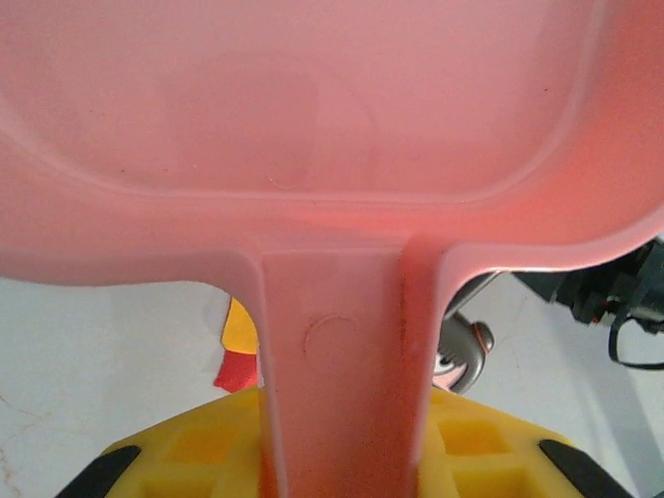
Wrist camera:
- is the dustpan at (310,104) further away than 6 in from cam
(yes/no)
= no
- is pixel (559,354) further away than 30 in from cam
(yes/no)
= no
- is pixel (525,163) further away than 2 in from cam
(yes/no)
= yes
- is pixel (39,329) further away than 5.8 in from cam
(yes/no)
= yes
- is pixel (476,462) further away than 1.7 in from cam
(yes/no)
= yes
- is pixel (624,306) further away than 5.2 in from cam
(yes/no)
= yes
